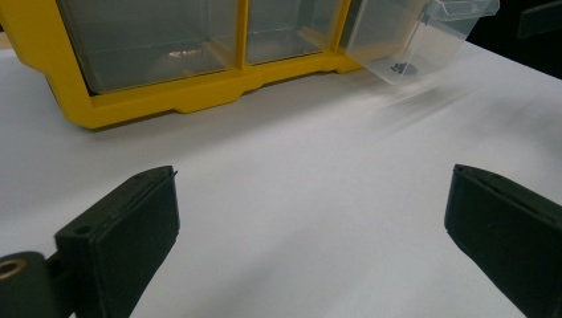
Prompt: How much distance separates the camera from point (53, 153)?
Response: Somewhere near 19 cm.

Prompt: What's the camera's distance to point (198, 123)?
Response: That's 23 cm.

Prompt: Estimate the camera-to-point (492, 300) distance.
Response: Looks like 16 cm.

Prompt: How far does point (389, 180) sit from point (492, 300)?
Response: 9 cm

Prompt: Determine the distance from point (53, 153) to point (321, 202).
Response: It comes to 18 cm.

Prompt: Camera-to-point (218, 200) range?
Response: Roughly 18 cm from the viewpoint.

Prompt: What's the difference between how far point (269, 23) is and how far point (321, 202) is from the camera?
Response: The gap is 6 cm.

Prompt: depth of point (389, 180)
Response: Somewhere near 22 cm.

